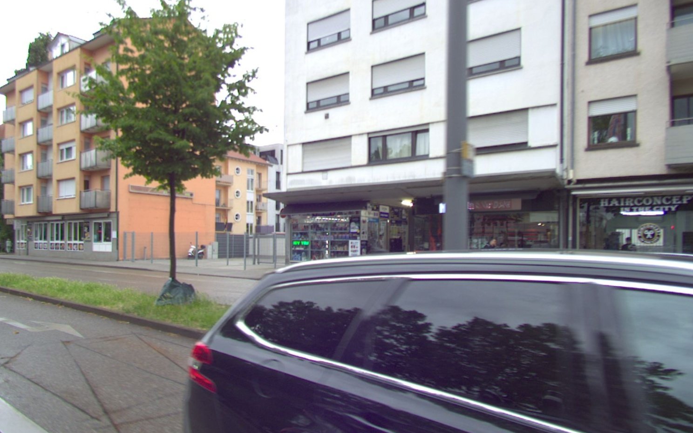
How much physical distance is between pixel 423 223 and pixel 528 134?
237 inches

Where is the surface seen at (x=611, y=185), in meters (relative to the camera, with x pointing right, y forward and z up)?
(8.54, 15.95, 0.95)

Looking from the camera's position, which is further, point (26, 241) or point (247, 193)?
point (247, 193)

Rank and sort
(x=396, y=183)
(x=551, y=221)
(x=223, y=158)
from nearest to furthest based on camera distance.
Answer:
1. (x=223, y=158)
2. (x=396, y=183)
3. (x=551, y=221)

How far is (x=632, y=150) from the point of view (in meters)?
15.9

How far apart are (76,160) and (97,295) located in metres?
28.2

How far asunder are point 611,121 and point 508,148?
596 cm

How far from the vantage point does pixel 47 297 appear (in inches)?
423

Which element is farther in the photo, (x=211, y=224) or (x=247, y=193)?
(x=247, y=193)

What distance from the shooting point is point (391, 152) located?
2110cm

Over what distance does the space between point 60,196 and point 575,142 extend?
120ft

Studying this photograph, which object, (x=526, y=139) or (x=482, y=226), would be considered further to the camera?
(x=482, y=226)

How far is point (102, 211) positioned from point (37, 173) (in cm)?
1013

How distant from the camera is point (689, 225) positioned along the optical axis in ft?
72.7

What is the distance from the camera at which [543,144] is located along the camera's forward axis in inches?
682

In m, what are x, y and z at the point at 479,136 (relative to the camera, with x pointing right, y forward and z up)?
(5.11, 18.68, 3.01)

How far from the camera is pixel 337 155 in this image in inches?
879

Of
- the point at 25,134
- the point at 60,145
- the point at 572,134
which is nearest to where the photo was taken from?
the point at 572,134

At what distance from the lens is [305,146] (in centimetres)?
2340

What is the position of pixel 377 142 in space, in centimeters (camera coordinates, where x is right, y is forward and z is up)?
(149, 2323, 352)

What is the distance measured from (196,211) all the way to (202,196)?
137cm

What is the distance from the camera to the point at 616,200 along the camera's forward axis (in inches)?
639

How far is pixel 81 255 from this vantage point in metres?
35.7
